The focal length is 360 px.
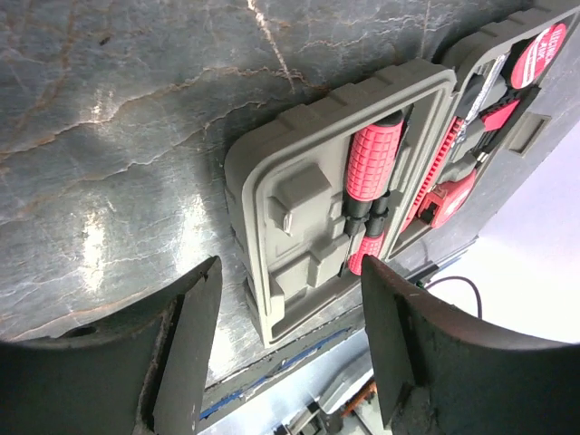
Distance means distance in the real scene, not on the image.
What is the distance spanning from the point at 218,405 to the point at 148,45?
1.259 feet

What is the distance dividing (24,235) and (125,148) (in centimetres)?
4.2

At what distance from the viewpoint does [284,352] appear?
0.418 metres

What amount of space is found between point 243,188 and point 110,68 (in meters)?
0.054

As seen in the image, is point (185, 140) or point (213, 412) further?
point (213, 412)

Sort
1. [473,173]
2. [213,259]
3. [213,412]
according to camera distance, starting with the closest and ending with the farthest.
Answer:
[213,259] < [473,173] < [213,412]

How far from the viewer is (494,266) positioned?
818mm

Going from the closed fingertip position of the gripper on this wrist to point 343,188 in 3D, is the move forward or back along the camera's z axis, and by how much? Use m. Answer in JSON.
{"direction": "forward", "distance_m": 0.061}

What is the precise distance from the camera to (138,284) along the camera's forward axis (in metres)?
0.164

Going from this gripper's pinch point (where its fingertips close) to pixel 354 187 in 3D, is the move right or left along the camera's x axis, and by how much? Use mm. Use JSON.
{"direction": "right", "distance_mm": 35}

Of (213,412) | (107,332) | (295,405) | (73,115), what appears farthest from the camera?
(295,405)

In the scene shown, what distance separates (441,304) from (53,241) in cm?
12.6

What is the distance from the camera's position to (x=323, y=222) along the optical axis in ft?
0.727

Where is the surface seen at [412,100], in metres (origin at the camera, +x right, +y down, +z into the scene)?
(0.051, -0.051, 0.153)

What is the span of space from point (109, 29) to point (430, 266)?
2.197ft

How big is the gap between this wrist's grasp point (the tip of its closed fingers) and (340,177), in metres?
0.072

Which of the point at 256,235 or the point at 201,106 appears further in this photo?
the point at 256,235

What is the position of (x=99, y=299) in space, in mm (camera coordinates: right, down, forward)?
(-86, 36, 155)

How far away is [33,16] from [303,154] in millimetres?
83

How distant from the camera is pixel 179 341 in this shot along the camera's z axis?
93mm

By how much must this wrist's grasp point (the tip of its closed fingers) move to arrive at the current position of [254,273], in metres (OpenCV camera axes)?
(-0.019, 0.008, 0.028)

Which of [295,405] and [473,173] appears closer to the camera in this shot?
[473,173]

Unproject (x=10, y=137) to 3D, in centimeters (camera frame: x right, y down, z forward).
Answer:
(-7.4, -2.1, 9.2)

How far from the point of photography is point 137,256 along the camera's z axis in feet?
0.499

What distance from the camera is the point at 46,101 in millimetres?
91

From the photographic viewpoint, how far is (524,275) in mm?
774

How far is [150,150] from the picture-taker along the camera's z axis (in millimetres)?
121
